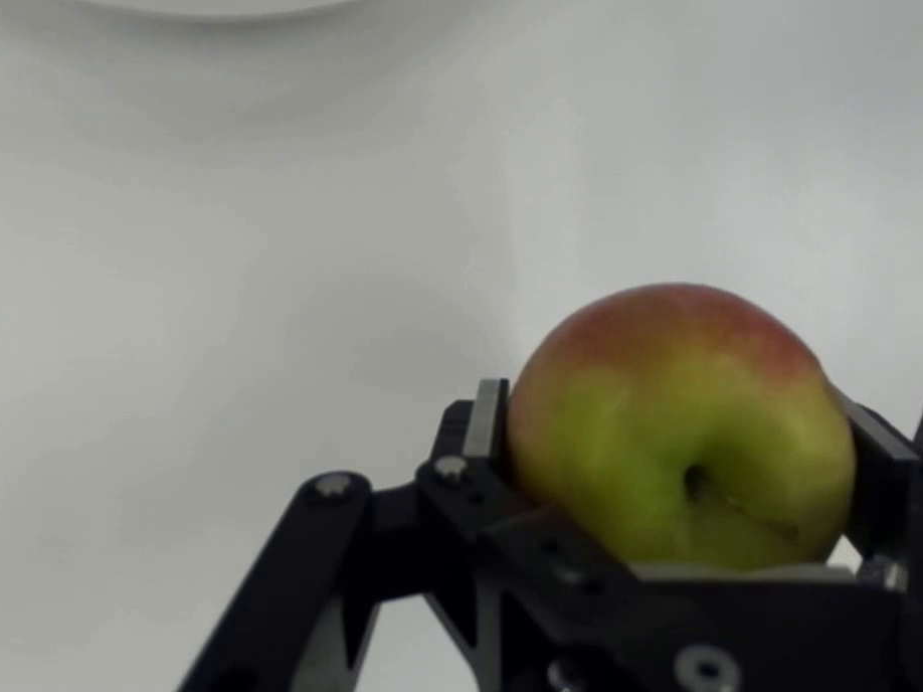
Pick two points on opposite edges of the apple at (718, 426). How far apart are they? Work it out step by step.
Actual span ≈ 6.2 cm
Edge pixels: (509, 412), (851, 436)
Span in the image = √((851 - 509)² + (436 - 412)²) = 343 px
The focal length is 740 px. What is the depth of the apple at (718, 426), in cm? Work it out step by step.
Distance from the camera = focal length · actual span / span in the image = 740 · 6.2 / 343 = 13.4 cm
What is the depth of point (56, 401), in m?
0.203
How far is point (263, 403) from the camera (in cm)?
21.4
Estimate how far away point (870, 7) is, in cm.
24.3
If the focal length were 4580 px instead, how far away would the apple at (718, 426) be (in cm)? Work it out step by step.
Distance from the camera = focal length · actual span / span in the image = 4580 · 6.2 / 343 = 82.8 cm
